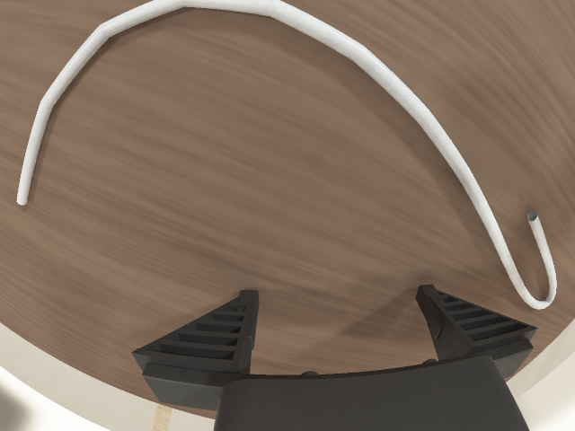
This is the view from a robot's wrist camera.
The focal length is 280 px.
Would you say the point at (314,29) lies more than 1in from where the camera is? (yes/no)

Yes.

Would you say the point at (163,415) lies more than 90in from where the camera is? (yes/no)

No.

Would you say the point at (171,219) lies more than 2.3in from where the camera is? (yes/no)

Yes.

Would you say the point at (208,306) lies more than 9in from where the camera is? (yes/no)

No.

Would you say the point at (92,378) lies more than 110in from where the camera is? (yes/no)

No.

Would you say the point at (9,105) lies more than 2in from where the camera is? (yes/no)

Yes.

